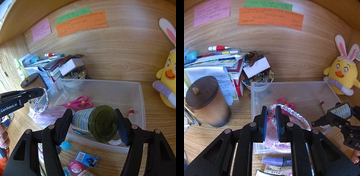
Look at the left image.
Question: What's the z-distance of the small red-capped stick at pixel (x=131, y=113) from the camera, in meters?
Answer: It's about 0.185 m away.

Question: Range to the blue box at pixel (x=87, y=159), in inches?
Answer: Somewhere near 5.1 in.

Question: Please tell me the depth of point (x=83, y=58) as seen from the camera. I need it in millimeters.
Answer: Around 327 mm.

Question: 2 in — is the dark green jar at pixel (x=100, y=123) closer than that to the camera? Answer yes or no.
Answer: no

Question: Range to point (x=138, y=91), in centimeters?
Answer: 18.1 cm.

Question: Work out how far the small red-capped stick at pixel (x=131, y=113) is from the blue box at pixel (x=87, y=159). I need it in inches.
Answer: Roughly 6.0 in in a straight line.

